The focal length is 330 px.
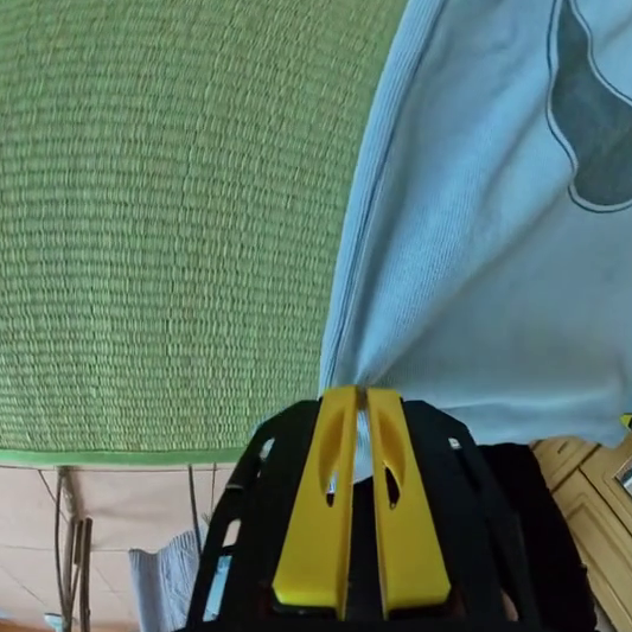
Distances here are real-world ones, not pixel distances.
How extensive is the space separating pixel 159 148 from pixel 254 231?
0.07m

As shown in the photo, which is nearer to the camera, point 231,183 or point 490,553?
point 490,553

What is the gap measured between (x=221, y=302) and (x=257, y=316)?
0.076 ft

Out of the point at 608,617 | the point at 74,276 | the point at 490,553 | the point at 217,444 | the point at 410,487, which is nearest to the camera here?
the point at 490,553

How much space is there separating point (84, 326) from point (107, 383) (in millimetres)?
39

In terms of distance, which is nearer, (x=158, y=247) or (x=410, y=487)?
(x=410, y=487)

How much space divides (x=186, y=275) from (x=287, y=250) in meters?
0.06

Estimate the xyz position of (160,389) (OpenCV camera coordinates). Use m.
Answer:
(-0.099, 0.041, 0.197)

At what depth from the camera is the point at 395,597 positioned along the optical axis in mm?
48

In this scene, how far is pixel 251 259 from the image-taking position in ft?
0.60

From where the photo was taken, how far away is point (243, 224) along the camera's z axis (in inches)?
6.88

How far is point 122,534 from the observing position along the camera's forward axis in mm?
1012

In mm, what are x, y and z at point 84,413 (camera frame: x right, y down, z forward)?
(-154, 53, 186)

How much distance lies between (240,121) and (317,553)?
0.17 metres

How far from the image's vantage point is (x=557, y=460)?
132.3cm

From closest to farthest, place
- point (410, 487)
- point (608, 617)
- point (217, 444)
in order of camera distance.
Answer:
point (410, 487) → point (217, 444) → point (608, 617)

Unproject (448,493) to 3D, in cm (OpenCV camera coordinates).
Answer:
(3.3, 4.3, 7.0)

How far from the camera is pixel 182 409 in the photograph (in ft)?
0.68

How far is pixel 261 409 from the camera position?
0.23 meters

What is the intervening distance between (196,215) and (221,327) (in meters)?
0.07

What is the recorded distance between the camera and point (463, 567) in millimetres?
51

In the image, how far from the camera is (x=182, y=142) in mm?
147
